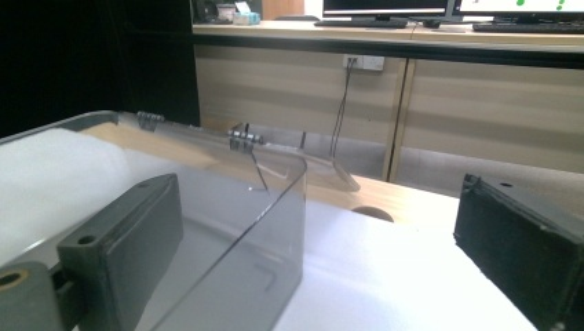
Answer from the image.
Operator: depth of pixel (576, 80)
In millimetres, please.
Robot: Roughly 1027mm from the viewpoint.
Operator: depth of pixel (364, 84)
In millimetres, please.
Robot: Roughly 1313mm from the viewpoint.
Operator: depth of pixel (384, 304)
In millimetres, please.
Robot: Roughly 209mm from the viewpoint.
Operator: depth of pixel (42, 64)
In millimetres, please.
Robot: Roughly 1091mm from the viewpoint.
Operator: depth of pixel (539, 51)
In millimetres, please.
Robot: Roughly 756mm from the viewpoint.
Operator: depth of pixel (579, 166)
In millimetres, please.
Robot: Roughly 1142mm from the viewpoint.
